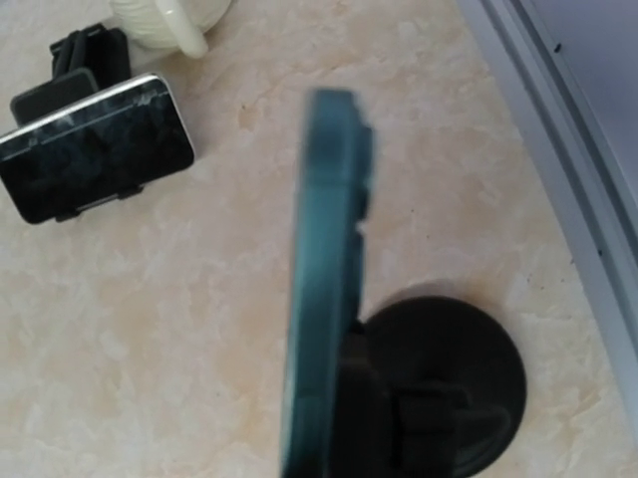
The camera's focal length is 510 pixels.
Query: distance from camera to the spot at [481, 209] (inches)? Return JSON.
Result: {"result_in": 12.6}
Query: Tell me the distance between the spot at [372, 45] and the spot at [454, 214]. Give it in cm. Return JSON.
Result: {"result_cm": 14.2}
